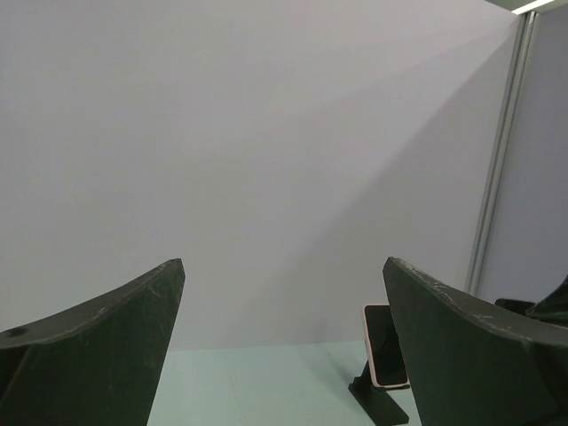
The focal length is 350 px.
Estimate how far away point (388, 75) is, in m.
0.810
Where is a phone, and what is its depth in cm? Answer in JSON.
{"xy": [387, 368], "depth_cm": 63.9}
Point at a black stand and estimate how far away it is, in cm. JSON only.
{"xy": [375, 401], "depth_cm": 66.0}
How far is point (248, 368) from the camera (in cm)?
72.1
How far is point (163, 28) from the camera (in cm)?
62.7
